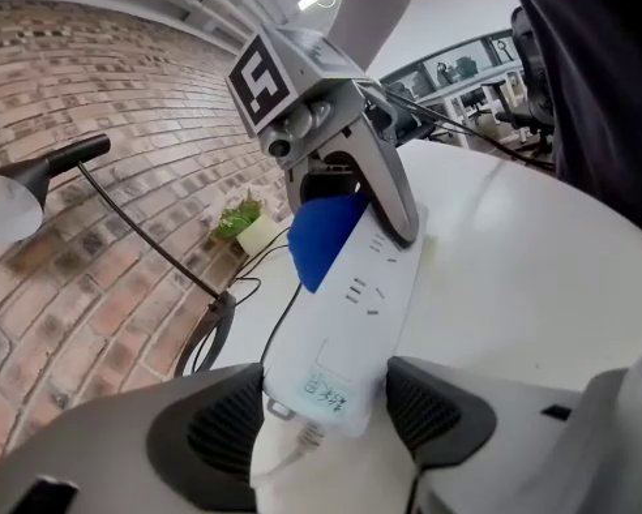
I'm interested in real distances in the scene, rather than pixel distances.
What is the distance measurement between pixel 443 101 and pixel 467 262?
2.090 meters

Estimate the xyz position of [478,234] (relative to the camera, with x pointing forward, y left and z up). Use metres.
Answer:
(0.137, -0.130, 0.020)

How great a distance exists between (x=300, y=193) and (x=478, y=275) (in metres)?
0.160

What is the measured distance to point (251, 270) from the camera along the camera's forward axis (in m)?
0.464

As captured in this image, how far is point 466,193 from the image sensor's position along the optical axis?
0.183 metres

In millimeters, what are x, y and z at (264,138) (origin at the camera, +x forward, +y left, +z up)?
(141, 45, 95)

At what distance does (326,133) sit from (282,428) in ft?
0.725

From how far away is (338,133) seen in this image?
5.13 inches

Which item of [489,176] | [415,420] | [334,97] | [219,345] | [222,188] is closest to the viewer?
[415,420]

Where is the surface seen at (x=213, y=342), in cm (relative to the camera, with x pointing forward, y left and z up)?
(26.0, 16.3, -12.8)

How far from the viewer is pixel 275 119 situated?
131 mm

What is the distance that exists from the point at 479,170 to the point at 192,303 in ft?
1.868

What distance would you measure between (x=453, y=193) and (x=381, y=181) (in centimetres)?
13.3

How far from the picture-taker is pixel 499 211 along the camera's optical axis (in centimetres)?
13.6

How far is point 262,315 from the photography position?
0.262 meters

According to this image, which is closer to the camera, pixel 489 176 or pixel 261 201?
pixel 489 176

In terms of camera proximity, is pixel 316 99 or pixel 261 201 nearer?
pixel 316 99

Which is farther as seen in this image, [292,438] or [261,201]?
[261,201]

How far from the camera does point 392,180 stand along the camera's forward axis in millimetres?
125

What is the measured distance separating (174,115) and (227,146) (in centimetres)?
25.9

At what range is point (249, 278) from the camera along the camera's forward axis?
0.414 m

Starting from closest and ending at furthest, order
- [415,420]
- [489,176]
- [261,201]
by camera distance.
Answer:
[415,420] → [489,176] → [261,201]

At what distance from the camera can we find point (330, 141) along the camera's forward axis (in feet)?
0.449
